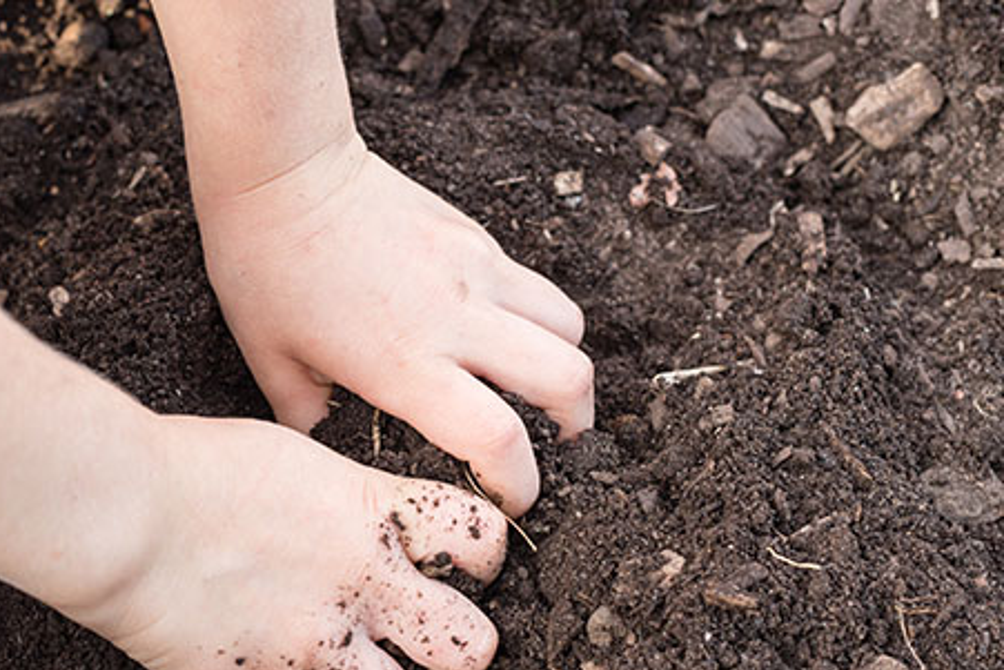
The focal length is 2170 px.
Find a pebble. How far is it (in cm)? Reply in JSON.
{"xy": [896, 107], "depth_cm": 47.7}
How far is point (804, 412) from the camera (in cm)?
41.7
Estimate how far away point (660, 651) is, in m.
0.38
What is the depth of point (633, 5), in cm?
50.5
